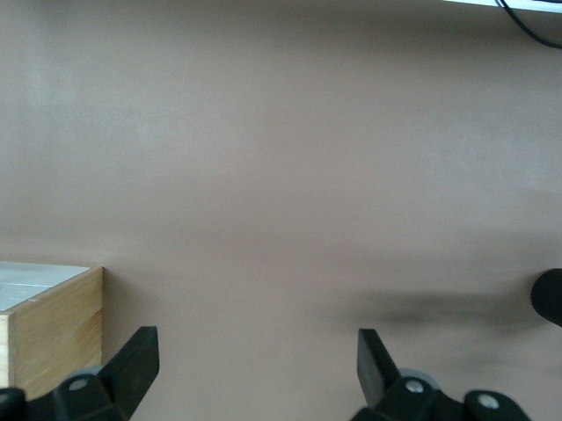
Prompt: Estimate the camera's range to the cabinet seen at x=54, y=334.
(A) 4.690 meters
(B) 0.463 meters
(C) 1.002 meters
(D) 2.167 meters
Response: (B)

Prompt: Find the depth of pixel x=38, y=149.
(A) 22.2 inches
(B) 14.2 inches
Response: (A)

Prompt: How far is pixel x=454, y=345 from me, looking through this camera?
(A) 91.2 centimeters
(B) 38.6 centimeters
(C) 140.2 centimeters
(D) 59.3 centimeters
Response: (D)

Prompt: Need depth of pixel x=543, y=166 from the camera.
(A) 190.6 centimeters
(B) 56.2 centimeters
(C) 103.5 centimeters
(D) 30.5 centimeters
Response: (B)

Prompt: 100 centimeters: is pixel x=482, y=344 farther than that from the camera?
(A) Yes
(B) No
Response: (B)

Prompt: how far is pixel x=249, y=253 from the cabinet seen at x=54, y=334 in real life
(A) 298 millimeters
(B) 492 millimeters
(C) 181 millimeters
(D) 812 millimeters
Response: (A)

